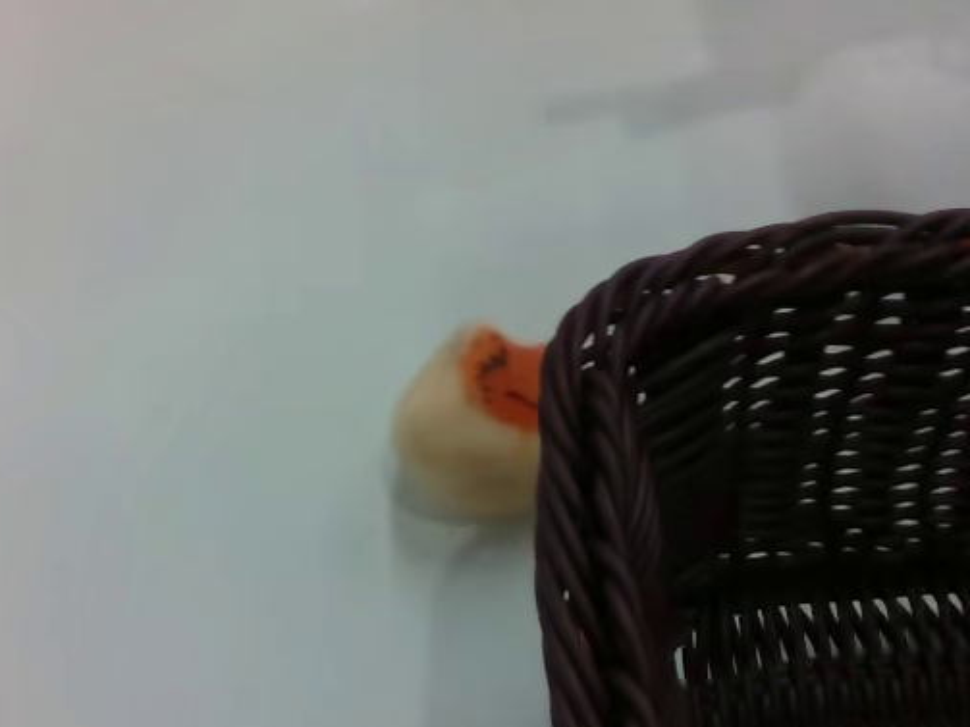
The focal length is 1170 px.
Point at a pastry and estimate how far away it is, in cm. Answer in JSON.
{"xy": [459, 434], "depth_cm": 36.4}
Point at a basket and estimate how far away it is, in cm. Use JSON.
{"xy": [758, 579], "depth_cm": 34.1}
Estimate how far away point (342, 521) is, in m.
0.41
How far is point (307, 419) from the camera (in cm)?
43.1
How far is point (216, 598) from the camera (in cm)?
40.0
